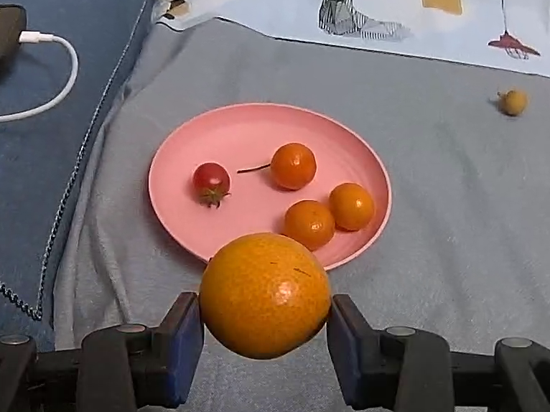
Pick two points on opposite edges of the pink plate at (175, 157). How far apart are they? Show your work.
Real size ≈ 20.4 cm
Edges: (147, 177), (391, 191)
Apparent size = √((391 - 147)² + (191 - 177)²) = 244 px
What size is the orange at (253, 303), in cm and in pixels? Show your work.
Real size ≈ 3.5 cm
Edges: (213, 334), (314, 256)
Apparent size = √((314 - 213)² + (334 - 256)²) = 128 px
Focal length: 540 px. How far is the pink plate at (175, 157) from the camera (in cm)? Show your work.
Depth = focal length × real size / apparent size = 540 × 20.4 / 244 = 45.1 cm
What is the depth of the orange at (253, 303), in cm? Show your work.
Depth = focal length × real size / apparent size = 540 × 3.5 / 128 = 14.8 cm
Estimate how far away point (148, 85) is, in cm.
53.0
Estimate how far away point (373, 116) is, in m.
0.554
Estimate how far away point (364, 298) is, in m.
0.390
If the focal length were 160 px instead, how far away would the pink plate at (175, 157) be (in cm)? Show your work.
Depth = focal length × real size / apparent size = 160 × 20.4 / 244 = 13.4 cm
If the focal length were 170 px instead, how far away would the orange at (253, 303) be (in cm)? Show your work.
Depth = focal length × real size / apparent size = 170 × 3.5 / 128 = 4.6 cm
